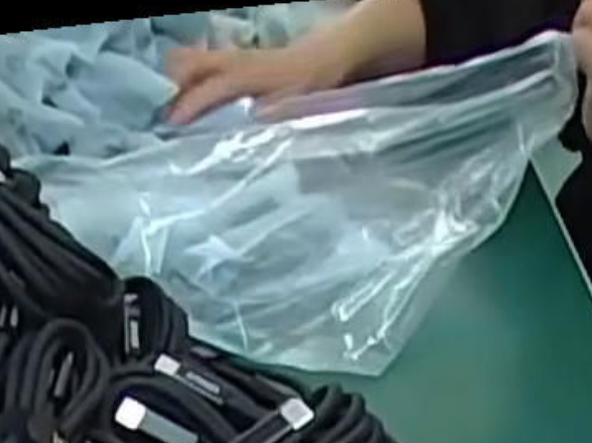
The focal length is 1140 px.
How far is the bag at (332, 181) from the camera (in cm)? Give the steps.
Edges: (48, 206), (577, 80)
Actual size ≈ 29.5 cm
Size in pixels = √((577 - 48)² + (206 - 80)²) = 544 px
Depth = focal length · actual size / size in pixels = 1140 · 29.5 / 544 = 61.8 cm
